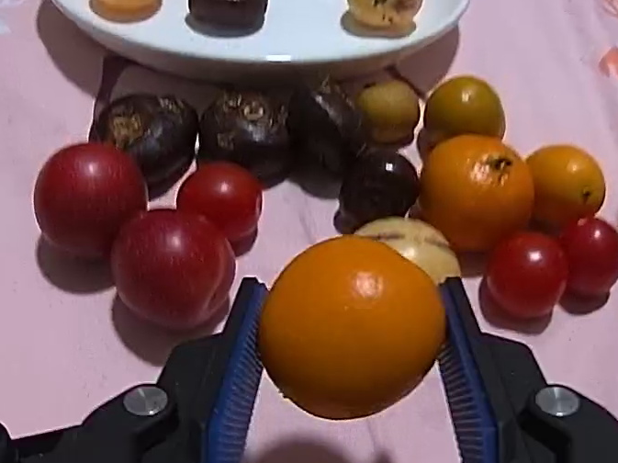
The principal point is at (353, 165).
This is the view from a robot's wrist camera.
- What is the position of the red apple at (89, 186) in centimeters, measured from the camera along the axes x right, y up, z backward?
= (-8.4, -1.0, -16.9)
